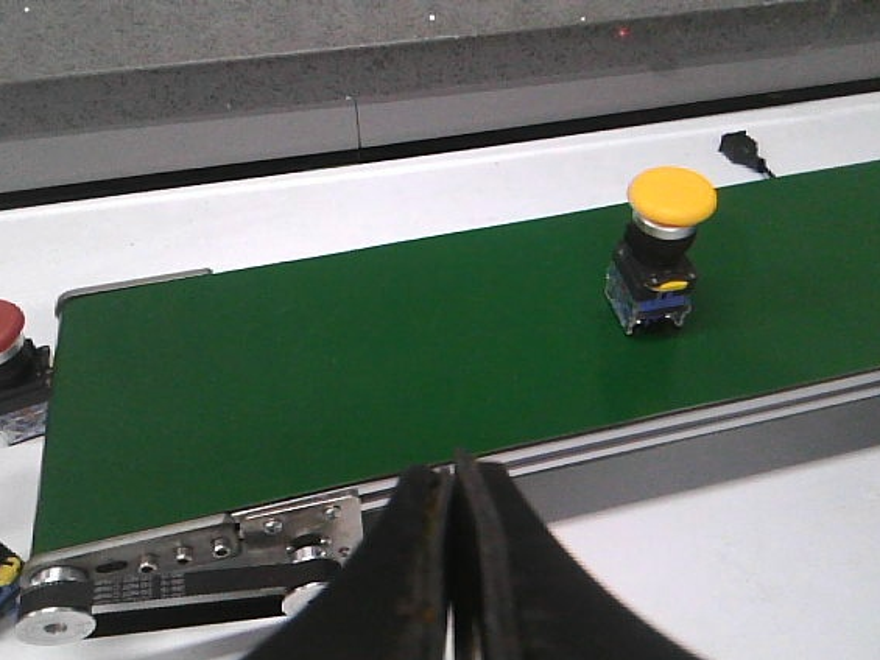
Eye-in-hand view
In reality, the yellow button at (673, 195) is 3.5 centimeters wide.
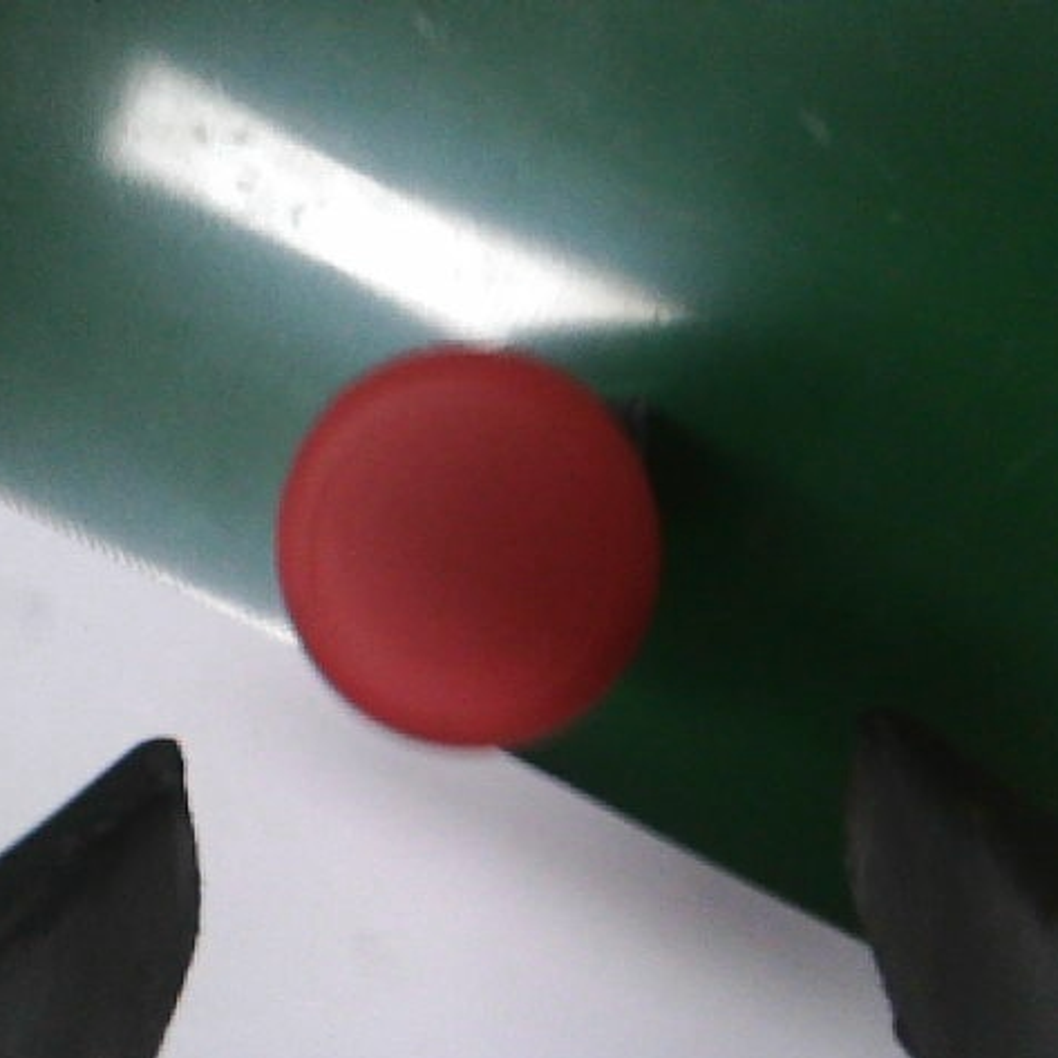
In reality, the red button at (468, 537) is 3.4 centimeters wide.
